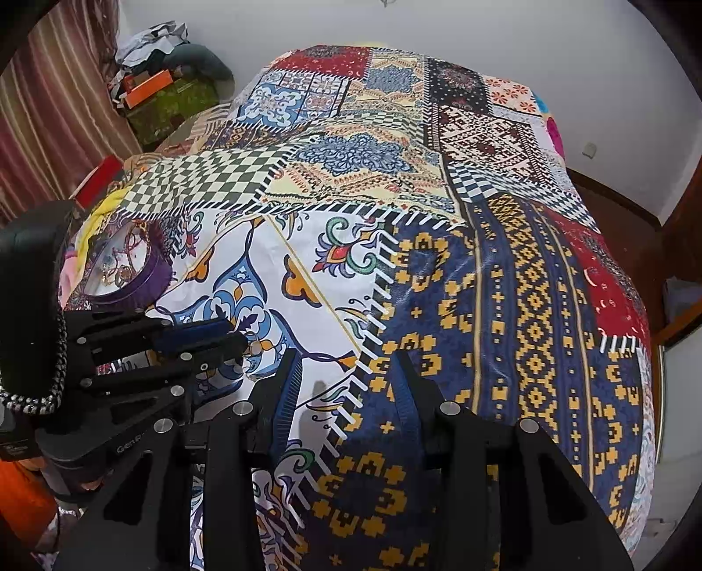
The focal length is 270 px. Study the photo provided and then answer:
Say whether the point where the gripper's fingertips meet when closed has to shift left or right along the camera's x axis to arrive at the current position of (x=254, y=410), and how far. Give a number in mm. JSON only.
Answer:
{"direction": "left", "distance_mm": 28}

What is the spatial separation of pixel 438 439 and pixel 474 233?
151 millimetres

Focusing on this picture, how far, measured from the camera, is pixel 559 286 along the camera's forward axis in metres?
0.126

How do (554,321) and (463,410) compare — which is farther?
(554,321)

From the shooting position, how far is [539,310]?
0.120m

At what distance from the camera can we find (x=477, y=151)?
367mm

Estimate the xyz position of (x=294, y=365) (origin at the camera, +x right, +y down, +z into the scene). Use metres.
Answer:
(-0.019, 0.030, 0.105)

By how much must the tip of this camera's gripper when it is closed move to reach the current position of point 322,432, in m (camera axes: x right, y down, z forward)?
(-0.011, 0.039, 0.000)

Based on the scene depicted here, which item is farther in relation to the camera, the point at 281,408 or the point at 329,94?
the point at 329,94

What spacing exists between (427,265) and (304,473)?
0.463 feet

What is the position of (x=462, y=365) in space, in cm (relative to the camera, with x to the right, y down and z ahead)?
(5.8, 3.6, 11.8)

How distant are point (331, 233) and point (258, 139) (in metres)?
0.381

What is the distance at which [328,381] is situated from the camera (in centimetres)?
15.2

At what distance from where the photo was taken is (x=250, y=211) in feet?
0.683

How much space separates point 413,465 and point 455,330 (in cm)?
7.1

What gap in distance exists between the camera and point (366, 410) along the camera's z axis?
13.0 centimetres

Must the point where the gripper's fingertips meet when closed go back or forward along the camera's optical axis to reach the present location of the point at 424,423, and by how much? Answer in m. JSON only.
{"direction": "back", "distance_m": 0.056}

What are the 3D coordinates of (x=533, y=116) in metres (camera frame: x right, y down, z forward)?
(0.423, -0.384, 0.391)

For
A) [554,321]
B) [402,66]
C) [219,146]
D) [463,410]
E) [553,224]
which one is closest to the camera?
[463,410]

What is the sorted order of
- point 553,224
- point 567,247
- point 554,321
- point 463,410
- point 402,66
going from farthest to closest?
point 402,66, point 553,224, point 567,247, point 554,321, point 463,410

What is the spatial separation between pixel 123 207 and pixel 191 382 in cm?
30.2

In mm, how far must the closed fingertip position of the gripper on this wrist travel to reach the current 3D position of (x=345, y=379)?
25

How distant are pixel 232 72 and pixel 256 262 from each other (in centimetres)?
172.2

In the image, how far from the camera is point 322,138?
12.00 inches

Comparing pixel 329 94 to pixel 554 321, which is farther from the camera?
pixel 329 94

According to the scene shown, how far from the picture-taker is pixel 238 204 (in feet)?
0.703

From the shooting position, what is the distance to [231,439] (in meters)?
0.063
